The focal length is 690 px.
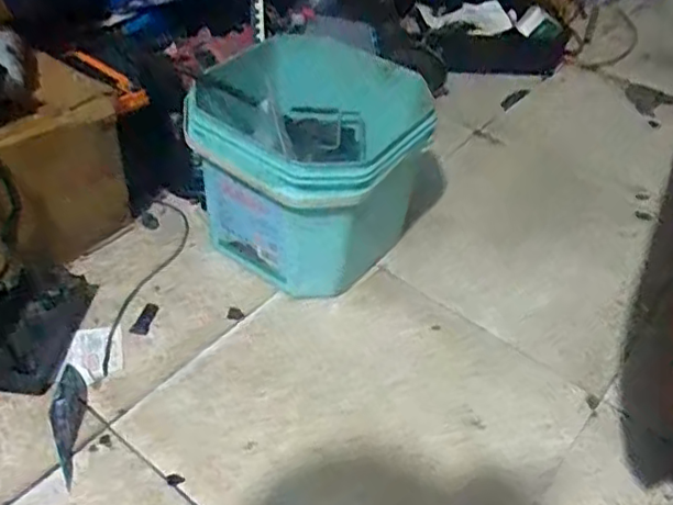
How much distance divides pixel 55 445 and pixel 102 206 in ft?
1.118

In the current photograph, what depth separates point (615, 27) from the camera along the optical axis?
64.17 inches

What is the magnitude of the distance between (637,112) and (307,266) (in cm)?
83.5

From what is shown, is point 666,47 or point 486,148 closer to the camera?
point 486,148

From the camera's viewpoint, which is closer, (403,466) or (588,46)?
(403,466)

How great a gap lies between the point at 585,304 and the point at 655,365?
0.147m

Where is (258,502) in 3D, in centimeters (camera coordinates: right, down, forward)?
(-7.9, 25.4, 69.6)

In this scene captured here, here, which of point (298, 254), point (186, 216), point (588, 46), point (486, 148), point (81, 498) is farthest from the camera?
point (588, 46)

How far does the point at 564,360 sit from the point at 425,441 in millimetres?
226

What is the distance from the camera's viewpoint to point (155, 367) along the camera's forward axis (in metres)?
0.809

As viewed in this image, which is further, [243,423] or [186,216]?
[186,216]

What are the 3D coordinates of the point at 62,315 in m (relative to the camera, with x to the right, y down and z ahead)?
(-0.339, 0.078, 0.848)

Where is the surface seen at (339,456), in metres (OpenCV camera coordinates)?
(0.003, 0.217, 0.730)

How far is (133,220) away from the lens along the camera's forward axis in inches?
38.69

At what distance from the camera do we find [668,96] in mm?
1387

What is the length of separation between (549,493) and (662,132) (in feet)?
2.750

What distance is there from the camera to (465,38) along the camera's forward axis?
1346 millimetres

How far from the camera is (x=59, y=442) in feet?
2.382

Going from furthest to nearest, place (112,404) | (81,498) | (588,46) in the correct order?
(588,46) > (112,404) > (81,498)

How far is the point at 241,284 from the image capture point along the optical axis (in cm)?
90.8

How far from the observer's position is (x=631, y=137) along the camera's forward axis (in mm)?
1248

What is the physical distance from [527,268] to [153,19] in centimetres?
72.0

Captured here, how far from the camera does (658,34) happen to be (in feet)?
5.399
